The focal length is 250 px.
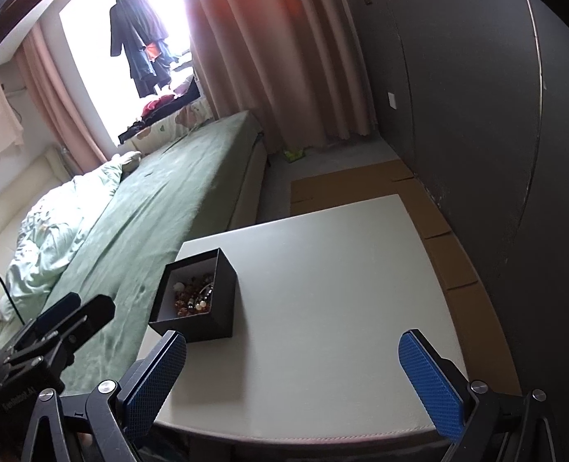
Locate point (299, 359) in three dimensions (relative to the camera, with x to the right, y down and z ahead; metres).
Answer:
(0.017, 0.139, 0.253)

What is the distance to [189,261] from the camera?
370mm

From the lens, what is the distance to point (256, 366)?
261mm

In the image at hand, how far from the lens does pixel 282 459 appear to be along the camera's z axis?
17.68 inches

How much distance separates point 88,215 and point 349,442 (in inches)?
55.37

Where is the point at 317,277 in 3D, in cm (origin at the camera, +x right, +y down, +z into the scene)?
(4.4, 6.2, 33.5)

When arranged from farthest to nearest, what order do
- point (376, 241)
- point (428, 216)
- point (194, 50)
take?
point (194, 50), point (428, 216), point (376, 241)

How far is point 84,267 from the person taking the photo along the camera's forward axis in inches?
26.38

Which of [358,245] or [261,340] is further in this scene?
[358,245]

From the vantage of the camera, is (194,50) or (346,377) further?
(194,50)

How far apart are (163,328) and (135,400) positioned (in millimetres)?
268

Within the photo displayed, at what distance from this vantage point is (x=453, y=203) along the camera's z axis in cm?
78.9

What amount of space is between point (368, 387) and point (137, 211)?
892mm

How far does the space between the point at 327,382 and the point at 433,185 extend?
101.4cm

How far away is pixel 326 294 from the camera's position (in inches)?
12.16

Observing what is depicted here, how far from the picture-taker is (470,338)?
1.734 feet

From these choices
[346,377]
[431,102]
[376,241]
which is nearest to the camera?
[346,377]

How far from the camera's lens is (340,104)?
1.475m

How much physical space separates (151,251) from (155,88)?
217.9 cm

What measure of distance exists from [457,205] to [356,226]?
64.0 centimetres

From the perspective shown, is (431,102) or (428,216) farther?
(428,216)

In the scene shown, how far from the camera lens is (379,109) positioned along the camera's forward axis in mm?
1467

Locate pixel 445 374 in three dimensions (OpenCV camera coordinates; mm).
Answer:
(53, 46, 61)
